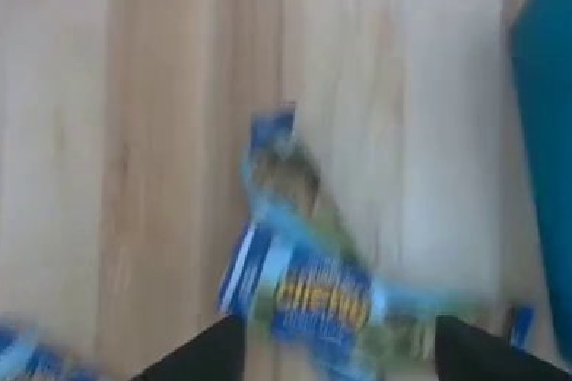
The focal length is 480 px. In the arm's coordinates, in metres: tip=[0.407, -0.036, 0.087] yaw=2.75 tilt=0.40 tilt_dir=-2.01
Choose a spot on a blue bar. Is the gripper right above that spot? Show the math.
Blue bar: at (317, 297)
Going straight down, the gripper lands at: (322, 312)
Error right in the image ≈ -0.002 m
Error up in the image ≈ 0.006 m
Image right, in the arm's axes = (cos(yaw), sin(yaw)) = (cos(2.75), sin(2.75)) = (-0.924, 0.382)
Image up, in the arm's axes = (-sin(yaw), cos(yaw)) = (-0.382, -0.924)
Move = error right · image right + error up · image up = -0.002 · (-0.924, 0.382) + 0.006 · (-0.382, -0.924) = (0.000, -0.006) m
New position = tip + move = (0.407, -0.036) + (0.000, -0.006) = (0.407, -0.042) m
Distance to move = √(0.000² + (-0.006)²) = 0.006 m
Lined up (within 0.02 m)? 0.006 < 0.02, so yes
